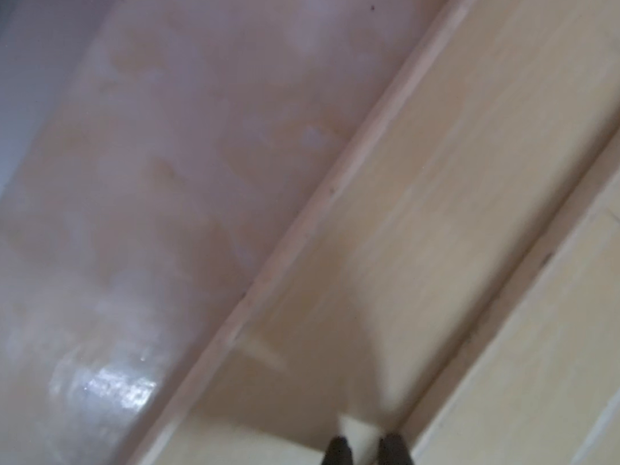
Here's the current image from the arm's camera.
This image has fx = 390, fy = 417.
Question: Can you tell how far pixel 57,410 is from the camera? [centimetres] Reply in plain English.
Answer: The camera is separated from pixel 57,410 by 10.1 centimetres.

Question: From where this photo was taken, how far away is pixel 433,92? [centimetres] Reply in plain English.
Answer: From the viewpoint of this photo, pixel 433,92 is 8.8 centimetres away.

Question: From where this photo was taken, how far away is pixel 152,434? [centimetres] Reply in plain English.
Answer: Relative to the camera, pixel 152,434 sits at a depth of 10.3 centimetres.

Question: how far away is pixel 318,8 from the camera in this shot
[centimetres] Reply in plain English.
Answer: In camera coordinates, pixel 318,8 has a depth of 8.8 centimetres.

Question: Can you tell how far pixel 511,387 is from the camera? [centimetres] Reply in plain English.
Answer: From the viewpoint of this photo, pixel 511,387 is 10.3 centimetres away.

